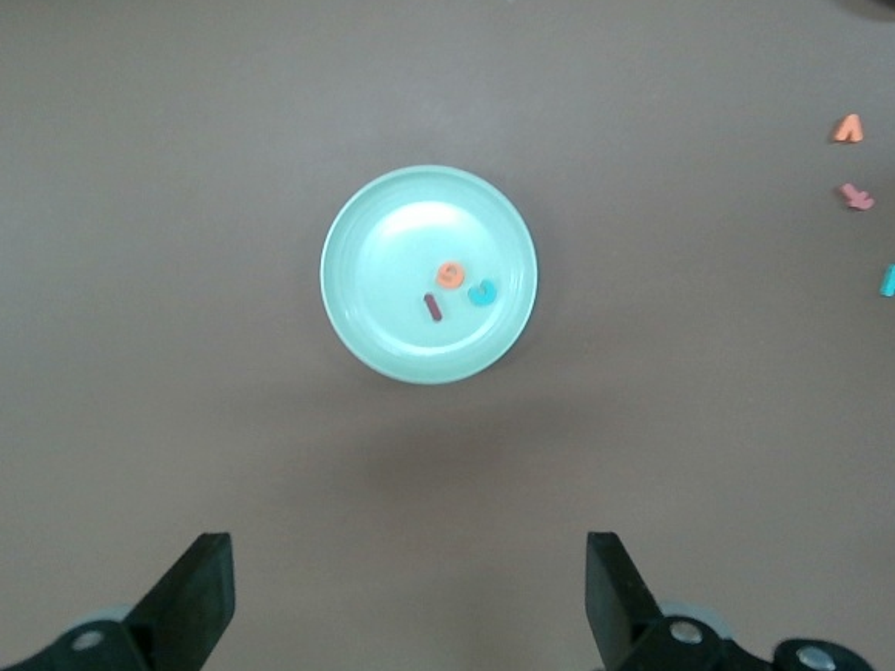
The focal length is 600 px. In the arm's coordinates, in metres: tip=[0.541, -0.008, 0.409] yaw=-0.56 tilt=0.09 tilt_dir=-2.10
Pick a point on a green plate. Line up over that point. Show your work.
Green plate: at (422, 229)
Going straight down, the gripper lands at: (436, 308)
Error right in the picture: about -0.013 m
Error up in the picture: about 0.075 m
Picture right, in the arm's axes = (cos(yaw), sin(yaw)) = (cos(-0.56), sin(-0.56)) = (0.847, -0.531)
Picture up, in the arm's axes = (-sin(yaw), cos(yaw)) = (0.531, 0.847)
Move = error right * picture right + error up * picture up = -0.013 * (0.847, -0.531) + 0.075 * (0.531, 0.847) = (0.029, 0.070) m
New position = tip + move = (0.541, -0.008) + (0.029, 0.070) = (0.570, 0.062) m
Length of the move = sqrt(0.029^2 + 0.070^2) = 0.076 m
Lined up to begin with (within 0.02 m)? 0.076 >= 0.02, so no
